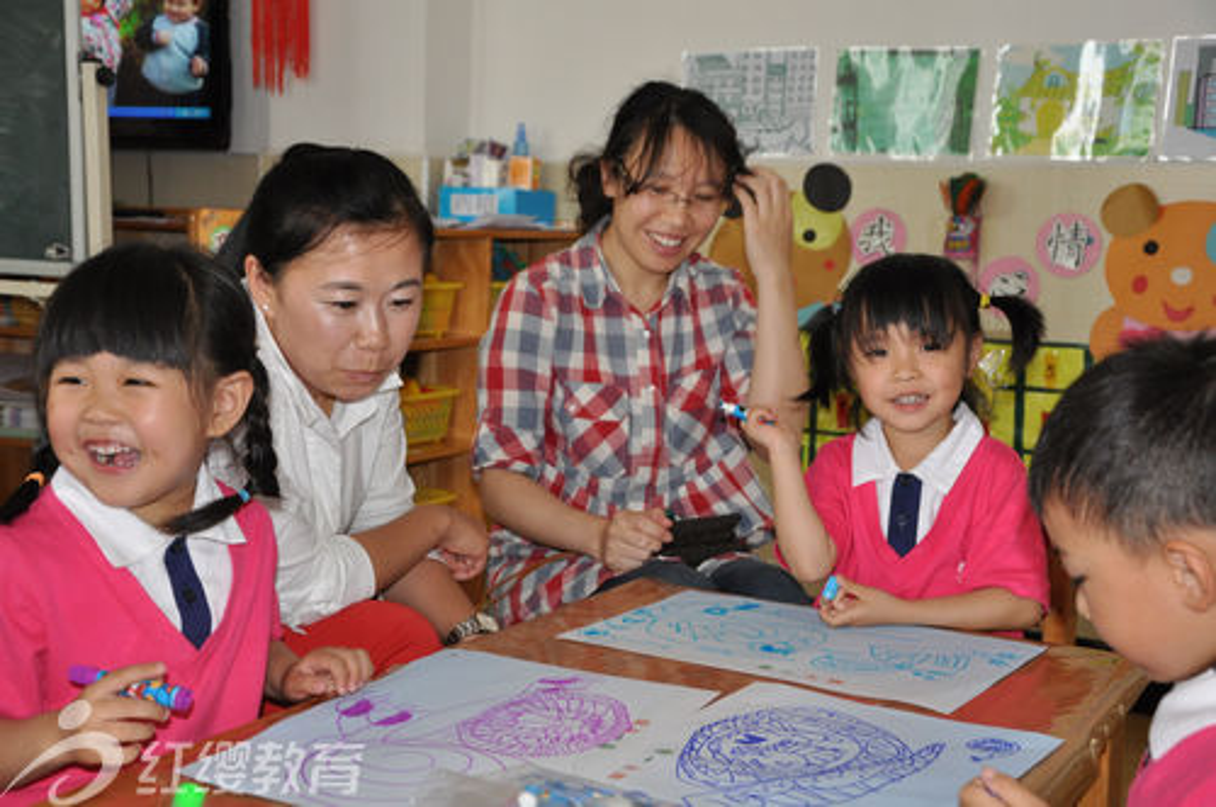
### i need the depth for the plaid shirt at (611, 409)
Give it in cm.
239.9 centimeters.

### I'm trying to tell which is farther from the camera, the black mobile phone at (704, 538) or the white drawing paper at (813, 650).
The black mobile phone.

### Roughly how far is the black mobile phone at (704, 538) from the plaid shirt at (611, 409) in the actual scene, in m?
0.231 meters.

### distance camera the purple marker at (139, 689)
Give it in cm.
158.9 centimeters.

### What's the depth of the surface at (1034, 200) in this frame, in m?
3.457 meters.

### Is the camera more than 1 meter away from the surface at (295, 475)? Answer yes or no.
Yes.

